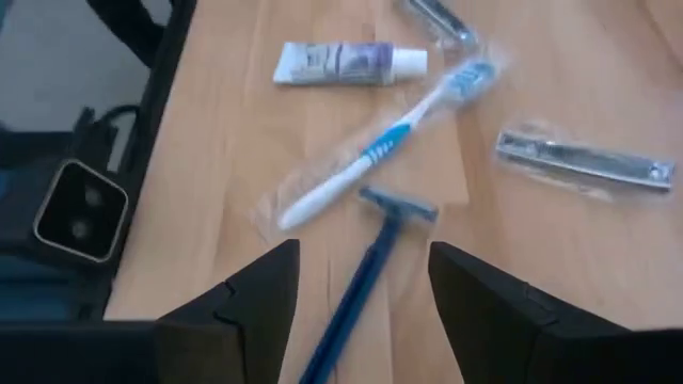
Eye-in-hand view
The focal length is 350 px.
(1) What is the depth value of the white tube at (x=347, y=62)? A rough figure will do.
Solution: 9 inches.
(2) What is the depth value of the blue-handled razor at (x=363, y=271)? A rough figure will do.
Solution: 7 inches.
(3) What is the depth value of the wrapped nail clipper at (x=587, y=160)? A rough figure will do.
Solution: 7 inches.
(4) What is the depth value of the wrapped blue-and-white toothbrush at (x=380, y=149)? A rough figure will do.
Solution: 8 inches.
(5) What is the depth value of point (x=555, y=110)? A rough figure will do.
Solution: 8 inches.
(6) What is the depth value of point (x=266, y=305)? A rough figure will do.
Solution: 3 inches.
